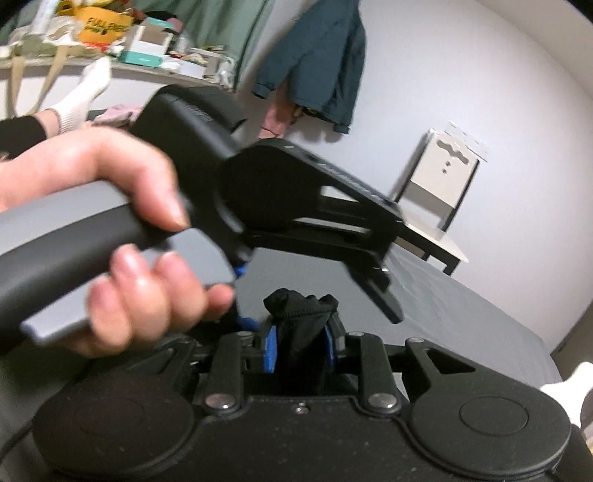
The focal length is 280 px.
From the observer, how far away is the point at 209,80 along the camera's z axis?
897 millimetres

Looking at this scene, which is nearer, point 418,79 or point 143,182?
point 143,182

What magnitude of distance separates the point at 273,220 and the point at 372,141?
141.4 centimetres

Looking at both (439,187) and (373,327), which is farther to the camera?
(439,187)

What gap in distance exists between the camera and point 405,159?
1.335m

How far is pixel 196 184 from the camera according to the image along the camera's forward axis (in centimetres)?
12.0

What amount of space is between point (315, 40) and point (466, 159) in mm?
950

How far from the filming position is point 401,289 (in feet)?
1.199

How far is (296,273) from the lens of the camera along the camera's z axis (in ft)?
0.955

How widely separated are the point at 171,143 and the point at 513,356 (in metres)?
0.544

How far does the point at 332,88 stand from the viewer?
3.398ft

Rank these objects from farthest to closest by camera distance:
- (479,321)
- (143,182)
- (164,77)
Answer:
(164,77)
(479,321)
(143,182)

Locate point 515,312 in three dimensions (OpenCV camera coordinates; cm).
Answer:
(151.1, 38.9, 147.5)

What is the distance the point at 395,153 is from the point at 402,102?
0.289 meters

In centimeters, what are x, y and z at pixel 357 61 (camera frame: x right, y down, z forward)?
(26.8, -90.3, 102.5)

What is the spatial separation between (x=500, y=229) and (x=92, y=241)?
1.770 meters

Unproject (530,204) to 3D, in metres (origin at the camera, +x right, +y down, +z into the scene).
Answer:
(1.382, -0.318, 1.204)

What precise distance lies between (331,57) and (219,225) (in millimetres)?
1169

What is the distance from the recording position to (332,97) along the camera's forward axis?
3.732 ft

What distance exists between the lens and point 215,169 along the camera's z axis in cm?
11.7

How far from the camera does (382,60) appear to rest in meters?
1.136

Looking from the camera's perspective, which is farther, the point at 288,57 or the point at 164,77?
the point at 288,57

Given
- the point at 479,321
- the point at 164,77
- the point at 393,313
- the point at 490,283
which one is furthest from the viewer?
the point at 490,283
